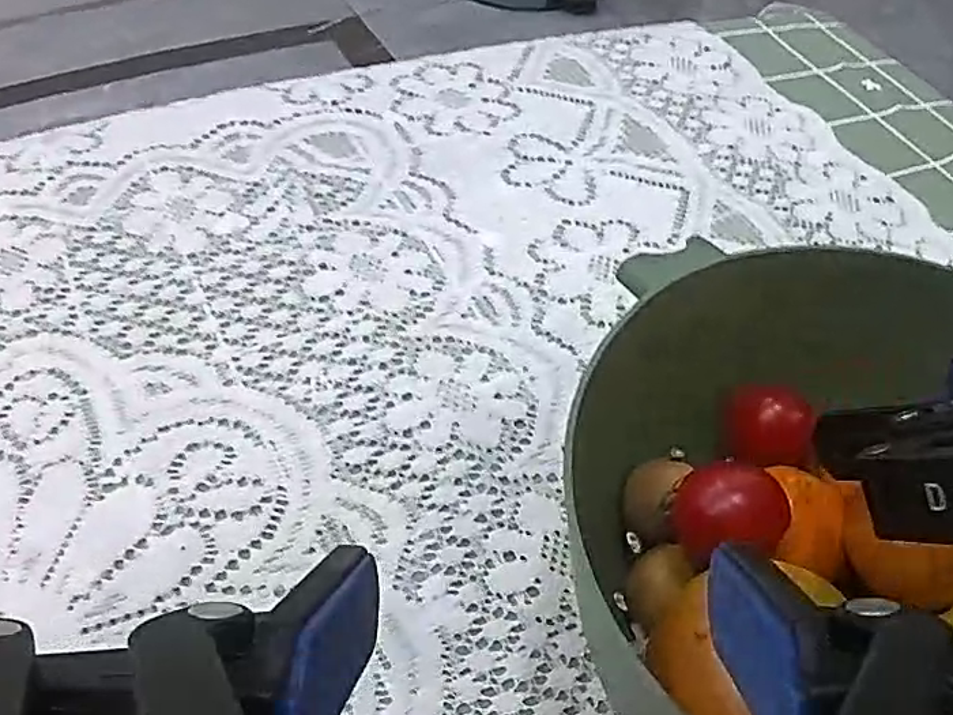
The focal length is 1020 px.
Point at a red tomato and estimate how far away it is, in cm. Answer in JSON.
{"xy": [722, 505], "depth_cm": 26.6}
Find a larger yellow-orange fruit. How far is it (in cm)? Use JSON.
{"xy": [933, 579], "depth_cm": 25.8}
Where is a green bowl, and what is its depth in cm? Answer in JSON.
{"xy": [843, 327], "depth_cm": 32.3}
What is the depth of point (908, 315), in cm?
32.0
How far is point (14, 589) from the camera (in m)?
0.275
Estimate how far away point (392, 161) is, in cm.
45.9
